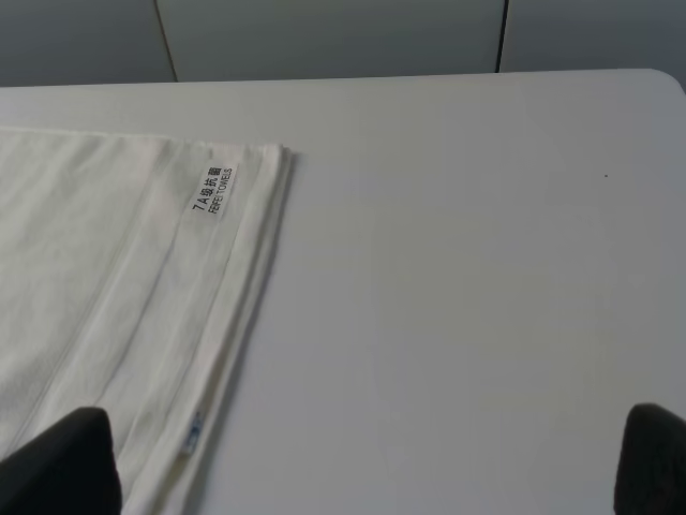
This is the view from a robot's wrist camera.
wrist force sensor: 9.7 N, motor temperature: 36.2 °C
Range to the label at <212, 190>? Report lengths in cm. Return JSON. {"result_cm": 52.2}
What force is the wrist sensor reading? The wrist force sensor reads 9.7 N.
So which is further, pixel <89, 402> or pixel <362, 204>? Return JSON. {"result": "pixel <362, 204>"}
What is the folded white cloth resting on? a white tabletop
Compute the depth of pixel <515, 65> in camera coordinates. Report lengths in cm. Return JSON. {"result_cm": 72.0}
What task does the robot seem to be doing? handling or folding a towel
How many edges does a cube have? 12 edges
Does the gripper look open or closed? open
